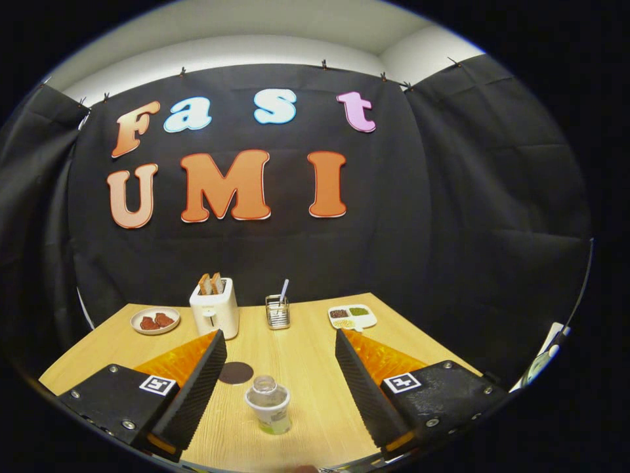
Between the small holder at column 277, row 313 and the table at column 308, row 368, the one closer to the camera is the table.
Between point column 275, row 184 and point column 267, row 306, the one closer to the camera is point column 267, row 306.
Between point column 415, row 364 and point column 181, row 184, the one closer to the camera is point column 415, row 364.
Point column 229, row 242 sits 74.0 centimetres from the camera.
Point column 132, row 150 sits 61.3 centimetres from the camera.
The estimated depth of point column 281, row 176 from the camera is 76.0 centimetres.
